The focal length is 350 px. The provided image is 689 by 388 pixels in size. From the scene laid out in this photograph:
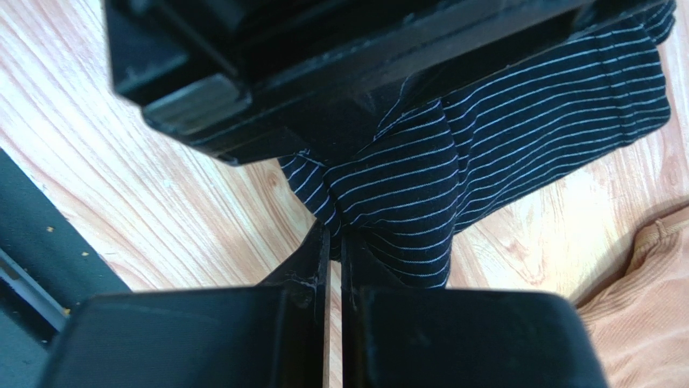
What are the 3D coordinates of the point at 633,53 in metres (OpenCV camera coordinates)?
(0.125, -0.059, 0.146)

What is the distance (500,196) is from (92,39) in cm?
17.2

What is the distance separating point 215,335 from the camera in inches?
1.25

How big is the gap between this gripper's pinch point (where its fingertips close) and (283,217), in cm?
2.5

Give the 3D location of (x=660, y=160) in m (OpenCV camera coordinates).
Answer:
(0.176, -0.018, 0.188)

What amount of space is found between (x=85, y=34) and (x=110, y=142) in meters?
0.04

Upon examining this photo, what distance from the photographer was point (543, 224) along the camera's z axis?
0.18m

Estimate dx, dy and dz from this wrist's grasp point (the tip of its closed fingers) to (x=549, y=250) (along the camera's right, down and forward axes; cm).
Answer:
(11.4, 1.4, 3.7)

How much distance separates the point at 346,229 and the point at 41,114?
117 mm

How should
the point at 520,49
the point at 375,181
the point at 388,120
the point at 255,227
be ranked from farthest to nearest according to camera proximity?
1. the point at 255,227
2. the point at 375,181
3. the point at 388,120
4. the point at 520,49

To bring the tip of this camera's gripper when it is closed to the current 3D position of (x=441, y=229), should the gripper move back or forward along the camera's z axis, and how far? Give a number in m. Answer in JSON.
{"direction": "back", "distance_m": 0.028}

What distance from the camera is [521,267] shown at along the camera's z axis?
0.18m

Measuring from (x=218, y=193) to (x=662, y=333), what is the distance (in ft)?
0.89

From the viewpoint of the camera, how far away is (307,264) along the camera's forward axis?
0.10 m

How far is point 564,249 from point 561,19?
0.554 ft

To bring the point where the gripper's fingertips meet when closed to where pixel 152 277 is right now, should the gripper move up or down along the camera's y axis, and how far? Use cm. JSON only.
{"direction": "down", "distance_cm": 1.8}

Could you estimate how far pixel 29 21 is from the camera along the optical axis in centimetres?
11.6

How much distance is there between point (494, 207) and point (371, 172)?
0.07 meters

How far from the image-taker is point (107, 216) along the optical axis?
135 millimetres

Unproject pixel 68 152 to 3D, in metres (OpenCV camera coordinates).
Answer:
(-0.101, -0.015, 0.127)

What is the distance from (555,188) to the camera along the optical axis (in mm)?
177

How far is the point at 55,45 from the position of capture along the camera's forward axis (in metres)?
0.12

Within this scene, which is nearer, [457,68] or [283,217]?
[457,68]

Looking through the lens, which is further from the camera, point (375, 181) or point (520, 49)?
point (375, 181)

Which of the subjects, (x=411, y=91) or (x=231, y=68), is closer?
(x=231, y=68)

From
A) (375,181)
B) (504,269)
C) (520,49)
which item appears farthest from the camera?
(504,269)

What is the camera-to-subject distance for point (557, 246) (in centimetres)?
18.6
